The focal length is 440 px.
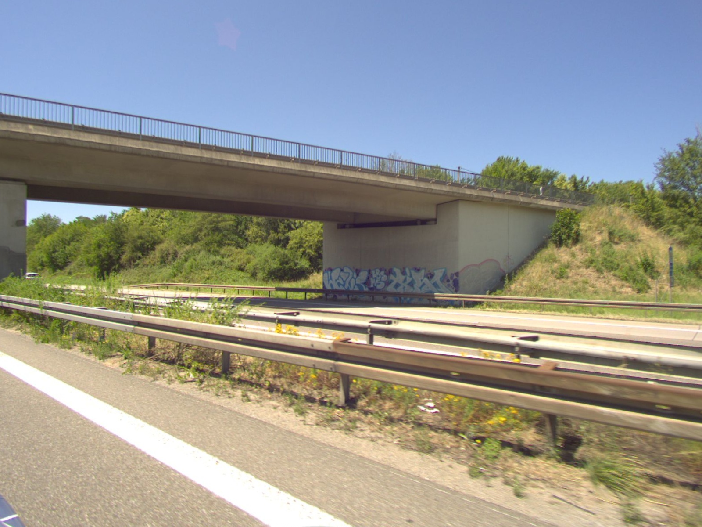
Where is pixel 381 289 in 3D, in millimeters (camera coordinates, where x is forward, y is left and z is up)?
(30885, -2139, -1790)

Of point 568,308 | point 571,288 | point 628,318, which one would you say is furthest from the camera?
point 571,288

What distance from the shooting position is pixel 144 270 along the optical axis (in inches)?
2175

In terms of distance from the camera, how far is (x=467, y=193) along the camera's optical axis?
26.7m

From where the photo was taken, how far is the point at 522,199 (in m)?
29.5

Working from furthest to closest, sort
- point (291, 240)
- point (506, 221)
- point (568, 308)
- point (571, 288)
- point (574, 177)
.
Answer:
point (574, 177)
point (291, 240)
point (506, 221)
point (571, 288)
point (568, 308)

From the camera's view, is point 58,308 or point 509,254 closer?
point 58,308

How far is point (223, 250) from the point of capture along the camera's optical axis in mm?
51875

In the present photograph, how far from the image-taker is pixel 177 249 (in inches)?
2106

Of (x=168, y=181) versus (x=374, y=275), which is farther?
(x=374, y=275)

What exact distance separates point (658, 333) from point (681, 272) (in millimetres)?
15405

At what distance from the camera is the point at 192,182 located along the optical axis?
20379mm

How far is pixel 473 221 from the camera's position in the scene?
28.2 meters

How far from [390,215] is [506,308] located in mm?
8324

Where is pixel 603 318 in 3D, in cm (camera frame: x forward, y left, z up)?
(1934, -1063, -227)

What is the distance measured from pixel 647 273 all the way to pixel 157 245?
5441 cm

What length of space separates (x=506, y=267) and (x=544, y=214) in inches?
213

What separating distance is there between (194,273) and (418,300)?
3096 centimetres

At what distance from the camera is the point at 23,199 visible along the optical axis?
55.0 ft

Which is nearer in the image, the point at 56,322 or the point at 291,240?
the point at 56,322

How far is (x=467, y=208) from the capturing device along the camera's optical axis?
91.7 feet

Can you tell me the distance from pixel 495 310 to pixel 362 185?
10.1 metres

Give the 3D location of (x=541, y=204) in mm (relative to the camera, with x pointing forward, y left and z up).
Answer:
(30337, -12723, 3852)
